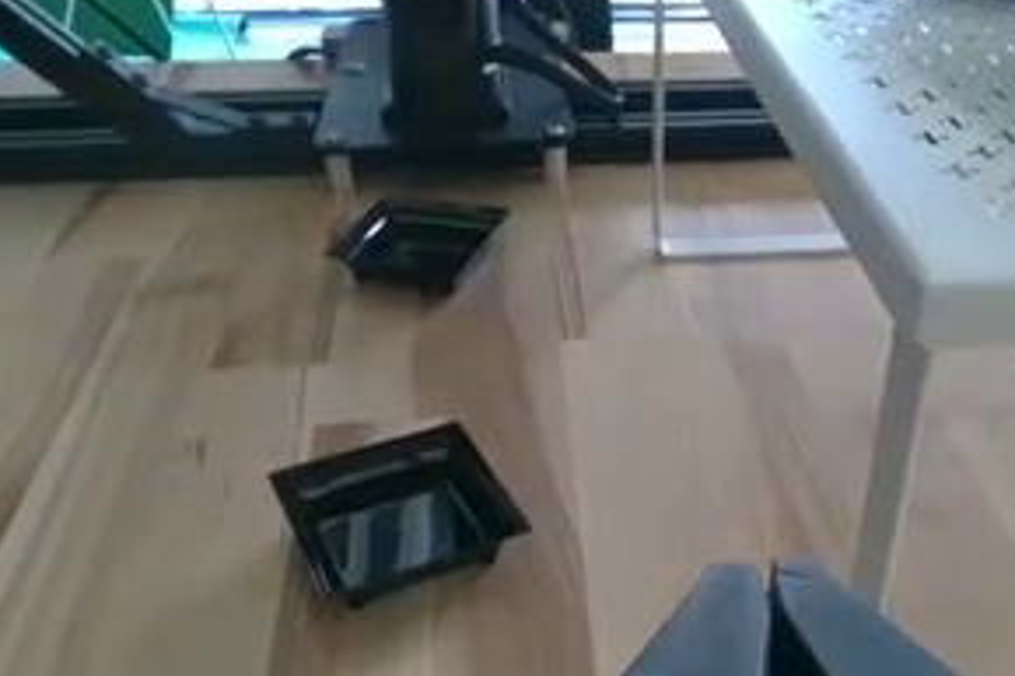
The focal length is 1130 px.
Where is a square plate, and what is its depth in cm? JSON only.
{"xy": [407, 516], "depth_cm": 34.8}
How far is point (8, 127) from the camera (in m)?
0.57
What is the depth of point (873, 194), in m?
0.19
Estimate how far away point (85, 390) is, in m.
0.41
